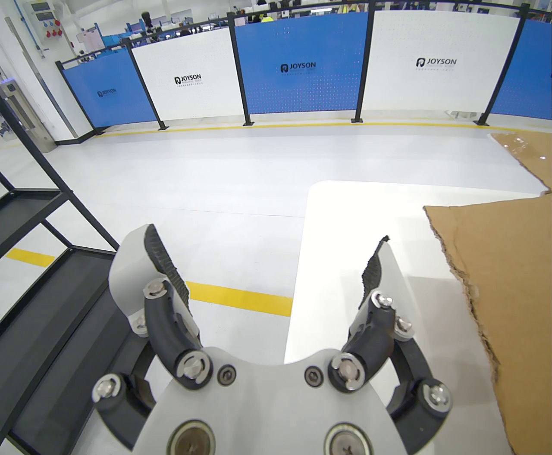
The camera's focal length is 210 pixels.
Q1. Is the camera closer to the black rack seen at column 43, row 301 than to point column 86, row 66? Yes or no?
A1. Yes

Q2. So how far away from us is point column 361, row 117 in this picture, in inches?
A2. It's roughly 99.2 inches from the lens.

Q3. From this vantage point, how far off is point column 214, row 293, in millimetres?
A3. 1129 millimetres from the camera.

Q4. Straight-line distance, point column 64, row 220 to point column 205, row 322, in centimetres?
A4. I'd say 169.1 centimetres.

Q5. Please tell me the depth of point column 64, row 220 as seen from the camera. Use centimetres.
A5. It's about 169.1 centimetres away.

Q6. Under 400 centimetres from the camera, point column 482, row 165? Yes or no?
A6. Yes

